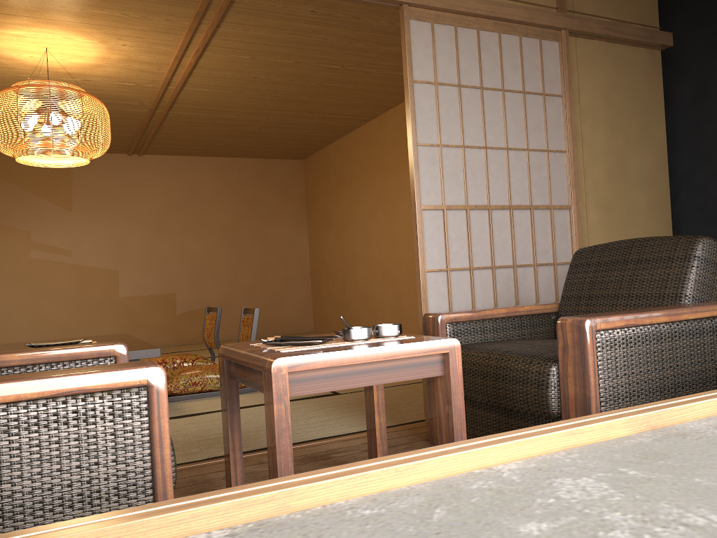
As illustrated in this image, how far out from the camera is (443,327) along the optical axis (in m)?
2.41

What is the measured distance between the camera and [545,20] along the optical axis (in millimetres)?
3206

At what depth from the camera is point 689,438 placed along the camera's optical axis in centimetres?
103

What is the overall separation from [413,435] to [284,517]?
1937 mm

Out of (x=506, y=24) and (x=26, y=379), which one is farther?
(x=506, y=24)

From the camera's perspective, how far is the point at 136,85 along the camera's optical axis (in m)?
5.40

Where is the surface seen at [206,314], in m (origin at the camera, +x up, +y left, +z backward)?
(-0.29, 1.33, -5.46)

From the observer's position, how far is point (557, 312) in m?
2.67

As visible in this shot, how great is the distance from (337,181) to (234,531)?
24.2 feet

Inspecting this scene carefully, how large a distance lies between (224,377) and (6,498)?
2.67 feet

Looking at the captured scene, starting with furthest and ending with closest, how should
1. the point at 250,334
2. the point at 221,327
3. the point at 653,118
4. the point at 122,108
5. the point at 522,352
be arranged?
the point at 221,327 → the point at 122,108 → the point at 250,334 → the point at 653,118 → the point at 522,352

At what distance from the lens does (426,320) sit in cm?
248

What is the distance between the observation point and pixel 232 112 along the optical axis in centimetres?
638

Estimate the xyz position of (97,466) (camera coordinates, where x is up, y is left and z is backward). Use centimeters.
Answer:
(-35, 49, -117)

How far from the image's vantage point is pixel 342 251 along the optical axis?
26.1 feet

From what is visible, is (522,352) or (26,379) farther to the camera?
(522,352)

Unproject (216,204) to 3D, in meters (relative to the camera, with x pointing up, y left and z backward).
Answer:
(1.04, 1.93, -8.41)

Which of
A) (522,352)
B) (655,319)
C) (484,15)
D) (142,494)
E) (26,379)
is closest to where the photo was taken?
(26,379)

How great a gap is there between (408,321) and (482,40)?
117 inches

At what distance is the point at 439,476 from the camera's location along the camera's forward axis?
0.91 meters

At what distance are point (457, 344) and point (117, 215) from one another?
7.08 meters

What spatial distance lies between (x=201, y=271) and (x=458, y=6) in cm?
605

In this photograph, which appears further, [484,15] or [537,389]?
[484,15]
